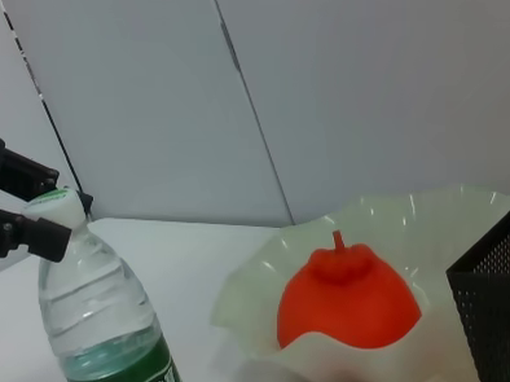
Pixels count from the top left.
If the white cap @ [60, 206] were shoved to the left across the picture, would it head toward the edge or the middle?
The edge
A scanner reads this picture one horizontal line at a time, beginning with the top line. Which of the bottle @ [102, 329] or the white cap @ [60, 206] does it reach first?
The white cap
